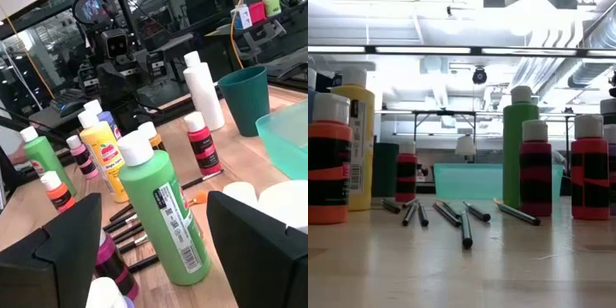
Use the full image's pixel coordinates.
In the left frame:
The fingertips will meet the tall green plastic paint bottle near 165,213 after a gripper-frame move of 17 millimetres to the right, 78 millimetres down and 113 millimetres forward.
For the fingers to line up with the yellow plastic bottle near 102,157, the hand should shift 59 millimetres to the left.
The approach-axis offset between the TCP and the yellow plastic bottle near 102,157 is 314 millimetres.
